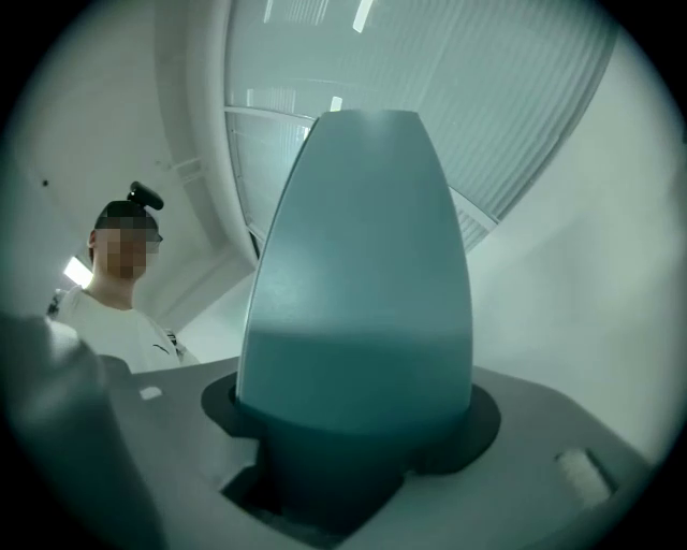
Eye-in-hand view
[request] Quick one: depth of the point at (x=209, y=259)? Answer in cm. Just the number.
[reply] 239.5
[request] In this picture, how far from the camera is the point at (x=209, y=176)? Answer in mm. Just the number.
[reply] 1397
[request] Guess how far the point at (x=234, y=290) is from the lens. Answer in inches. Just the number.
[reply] 88.4
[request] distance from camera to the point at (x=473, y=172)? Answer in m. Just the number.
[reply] 0.322
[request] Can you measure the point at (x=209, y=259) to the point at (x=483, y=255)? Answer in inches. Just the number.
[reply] 136.4
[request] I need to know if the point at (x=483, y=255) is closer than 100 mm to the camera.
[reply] Nope.
